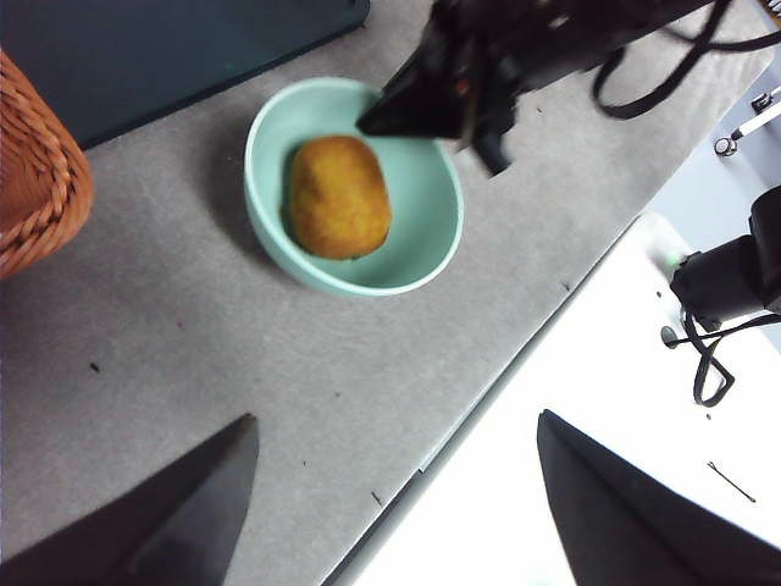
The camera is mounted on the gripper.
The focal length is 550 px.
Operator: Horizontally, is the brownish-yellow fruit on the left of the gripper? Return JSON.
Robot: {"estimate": true}
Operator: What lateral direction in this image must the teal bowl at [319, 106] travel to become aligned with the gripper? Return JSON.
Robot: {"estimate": "right"}
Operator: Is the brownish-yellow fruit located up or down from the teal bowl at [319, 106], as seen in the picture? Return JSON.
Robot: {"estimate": "down"}
